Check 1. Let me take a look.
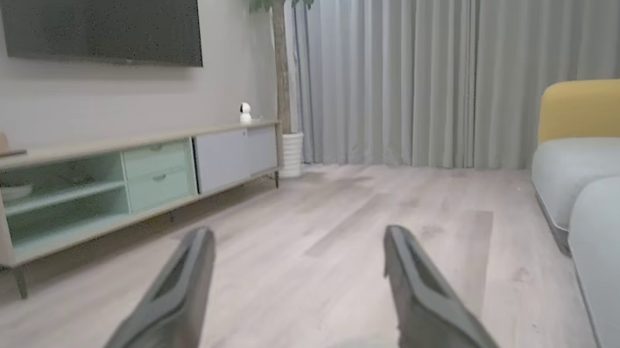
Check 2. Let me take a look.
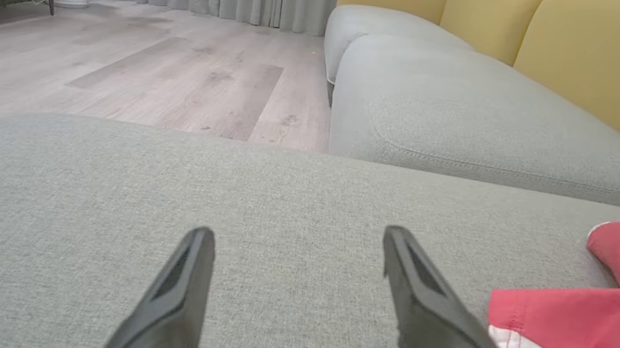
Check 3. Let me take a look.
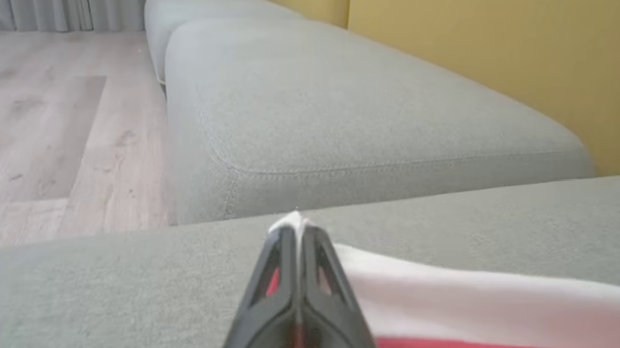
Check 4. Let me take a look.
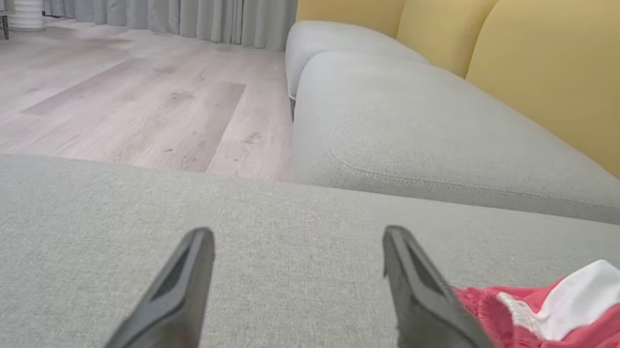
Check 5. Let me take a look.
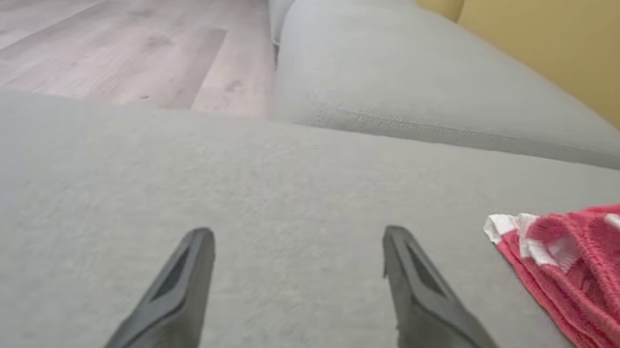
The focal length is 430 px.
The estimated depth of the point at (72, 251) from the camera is 0.21 m.
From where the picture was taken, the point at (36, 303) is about 0.18 m away.
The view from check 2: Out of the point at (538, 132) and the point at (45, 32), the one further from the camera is the point at (45, 32).
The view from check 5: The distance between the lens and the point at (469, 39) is 1.12 m.
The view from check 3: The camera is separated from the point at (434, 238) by 0.28 m.
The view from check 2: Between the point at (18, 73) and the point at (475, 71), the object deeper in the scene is the point at (18, 73).
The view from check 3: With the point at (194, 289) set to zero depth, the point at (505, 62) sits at 0.62 m.
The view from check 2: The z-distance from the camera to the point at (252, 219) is 0.30 m.
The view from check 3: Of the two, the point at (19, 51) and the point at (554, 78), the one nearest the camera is the point at (554, 78).
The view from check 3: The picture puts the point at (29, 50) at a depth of 2.45 m.
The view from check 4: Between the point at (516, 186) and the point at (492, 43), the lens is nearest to the point at (516, 186).
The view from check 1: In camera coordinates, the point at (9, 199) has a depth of 1.53 m.
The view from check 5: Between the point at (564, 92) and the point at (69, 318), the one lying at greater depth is the point at (564, 92).
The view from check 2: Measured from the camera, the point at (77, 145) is 0.37 m away.
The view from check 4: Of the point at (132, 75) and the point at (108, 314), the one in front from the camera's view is the point at (108, 314).
